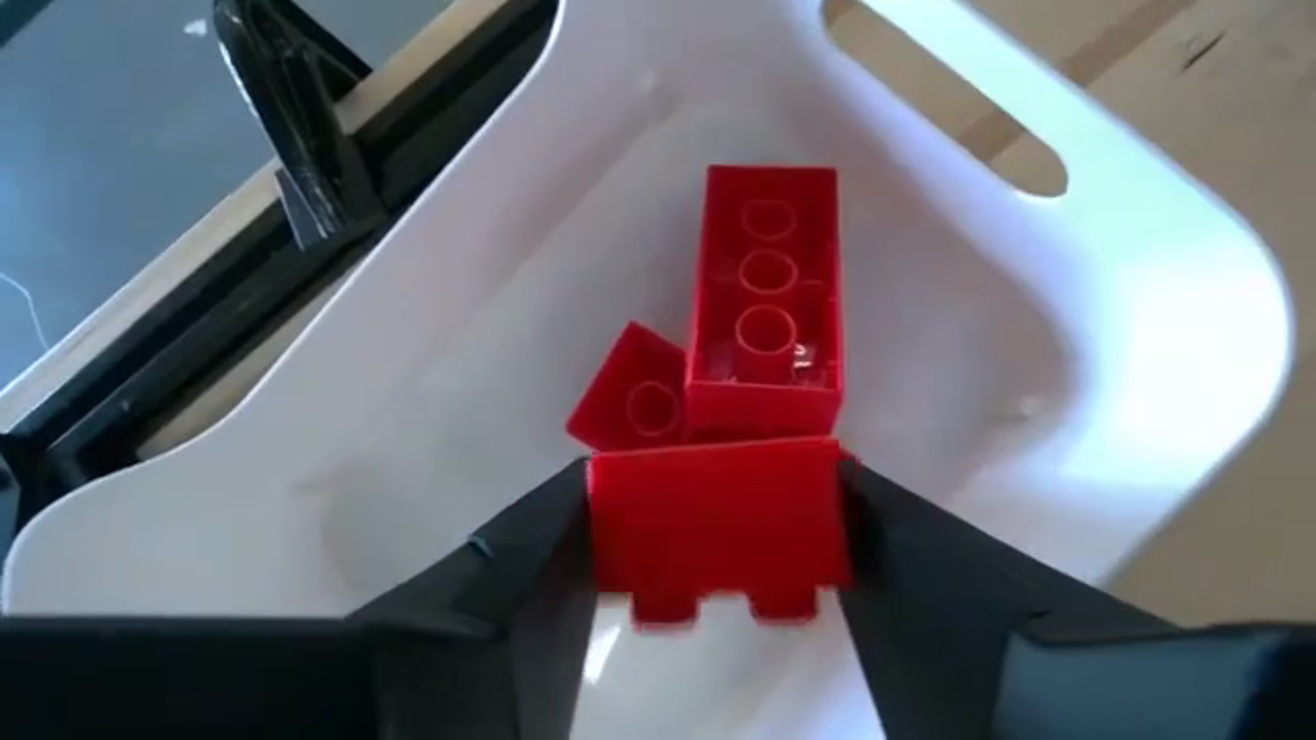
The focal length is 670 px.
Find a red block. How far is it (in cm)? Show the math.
Pixel: (765, 383)
Edges: (696, 303), (839, 303)
Apparent size = 839 - 696 = 143 px
Physical size: about 3.1 cm
Depth = focal length * physical size / apparent size = 670 * 3.1 / 143 = 14.5 cm
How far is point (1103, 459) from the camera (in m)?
0.122
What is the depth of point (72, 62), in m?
1.291
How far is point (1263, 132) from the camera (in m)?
0.173
